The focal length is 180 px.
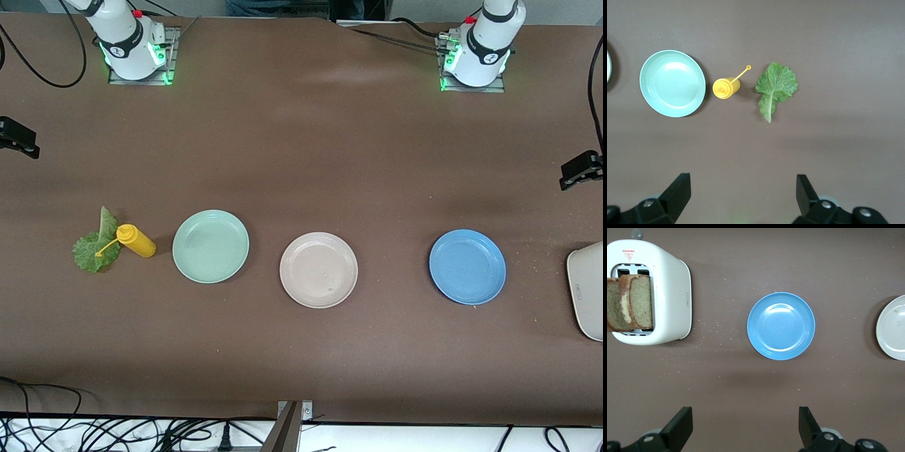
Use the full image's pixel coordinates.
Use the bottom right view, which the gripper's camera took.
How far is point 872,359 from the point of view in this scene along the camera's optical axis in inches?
22.42

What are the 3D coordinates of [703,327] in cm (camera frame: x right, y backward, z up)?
(-16.6, -55.4, 4.4)

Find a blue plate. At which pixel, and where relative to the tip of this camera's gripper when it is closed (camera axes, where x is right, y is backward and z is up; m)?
(781, 326), offset (0.082, -0.381, 0.110)

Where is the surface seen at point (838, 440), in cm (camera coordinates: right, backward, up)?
(4.6, -10.1, -5.5)

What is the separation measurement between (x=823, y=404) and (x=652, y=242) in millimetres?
719

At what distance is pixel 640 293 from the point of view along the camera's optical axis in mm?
346

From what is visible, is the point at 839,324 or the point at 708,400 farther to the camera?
the point at 708,400

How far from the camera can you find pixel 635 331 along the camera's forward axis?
1.301 feet

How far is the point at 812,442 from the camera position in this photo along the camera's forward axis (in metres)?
0.108

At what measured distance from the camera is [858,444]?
97mm

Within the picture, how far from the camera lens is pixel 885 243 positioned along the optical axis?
518mm

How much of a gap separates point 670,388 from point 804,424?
0.561m

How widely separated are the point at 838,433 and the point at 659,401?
60.8 cm

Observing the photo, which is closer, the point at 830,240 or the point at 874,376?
the point at 830,240

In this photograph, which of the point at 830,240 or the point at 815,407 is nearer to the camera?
the point at 830,240

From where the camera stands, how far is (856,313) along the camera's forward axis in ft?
1.797

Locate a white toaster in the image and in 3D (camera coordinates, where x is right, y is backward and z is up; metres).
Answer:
[659,293], at (-0.209, -0.380, 0.104)

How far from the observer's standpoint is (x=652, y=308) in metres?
0.388

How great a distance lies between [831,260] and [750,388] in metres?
0.460
